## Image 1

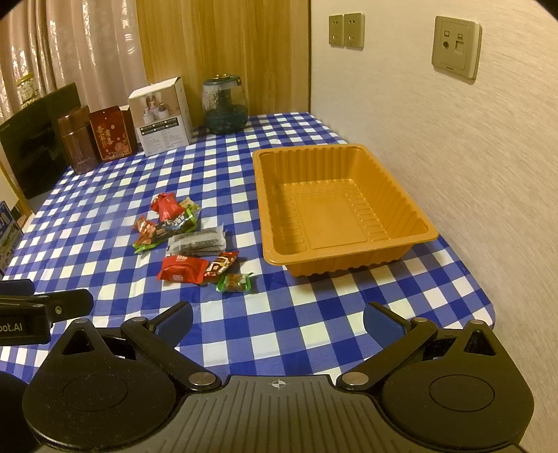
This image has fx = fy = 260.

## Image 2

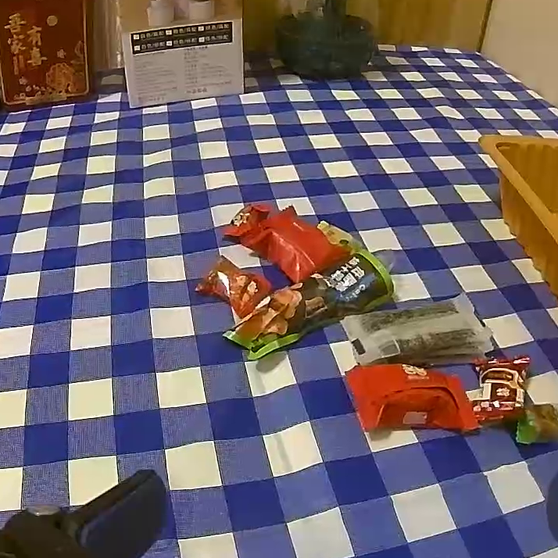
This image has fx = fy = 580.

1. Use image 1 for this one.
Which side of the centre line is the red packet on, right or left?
left
